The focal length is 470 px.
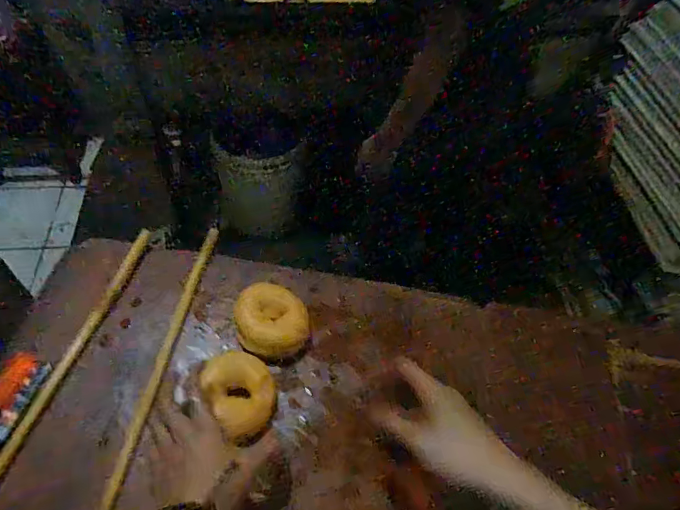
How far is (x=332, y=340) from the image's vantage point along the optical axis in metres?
0.619

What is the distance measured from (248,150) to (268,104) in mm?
72

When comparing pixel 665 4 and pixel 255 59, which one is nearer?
pixel 665 4

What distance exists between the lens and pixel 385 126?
2.080ft

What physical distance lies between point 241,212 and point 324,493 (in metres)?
0.393

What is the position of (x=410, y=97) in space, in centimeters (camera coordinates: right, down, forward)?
(8.9, -19.9, 60.6)

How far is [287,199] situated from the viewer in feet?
2.272

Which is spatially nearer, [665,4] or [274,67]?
[665,4]

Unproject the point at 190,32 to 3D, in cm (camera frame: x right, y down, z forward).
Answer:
(-20.8, -30.7, 65.2)

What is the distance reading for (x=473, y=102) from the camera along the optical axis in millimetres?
568

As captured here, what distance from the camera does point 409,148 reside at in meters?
0.629

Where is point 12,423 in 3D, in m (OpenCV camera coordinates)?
(-0.361, 0.186, 0.510)

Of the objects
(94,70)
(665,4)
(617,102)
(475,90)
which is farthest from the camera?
(94,70)

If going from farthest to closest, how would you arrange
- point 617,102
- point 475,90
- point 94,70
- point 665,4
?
1. point 94,70
2. point 475,90
3. point 617,102
4. point 665,4

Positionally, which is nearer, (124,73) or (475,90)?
(475,90)

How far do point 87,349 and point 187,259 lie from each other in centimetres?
17.5

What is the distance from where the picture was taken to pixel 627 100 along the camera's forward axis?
1.466ft

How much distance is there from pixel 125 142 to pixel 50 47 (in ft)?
0.468

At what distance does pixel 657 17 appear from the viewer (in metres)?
0.405

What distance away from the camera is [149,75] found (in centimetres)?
65.2

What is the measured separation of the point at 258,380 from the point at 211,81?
42.2cm

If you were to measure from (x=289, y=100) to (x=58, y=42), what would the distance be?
301mm

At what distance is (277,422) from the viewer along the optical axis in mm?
542
